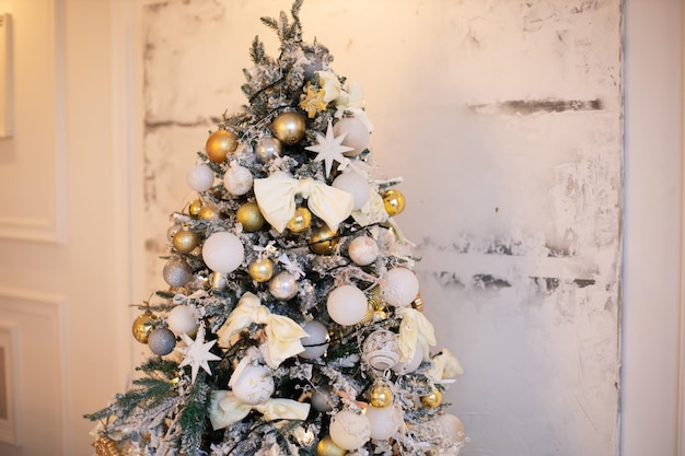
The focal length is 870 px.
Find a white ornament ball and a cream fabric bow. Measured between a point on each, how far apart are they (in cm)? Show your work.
White ornament ball: pixel (347, 305), depth ≈ 201.8 cm
Cream fabric bow: pixel (311, 190), depth ≈ 207.0 cm
Gap in the image plane ≈ 28.4 cm
Depth gap = 207.0 - 201.8 = 5.2 cm
Distance = sqrt(gap in the image plane^2 + depth gap^2) = sqrt(28.4^2 + 5.2^2) = 28.9 cm
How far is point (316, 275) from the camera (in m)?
2.17
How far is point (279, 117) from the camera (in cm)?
213.5
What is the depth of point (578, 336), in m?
2.57
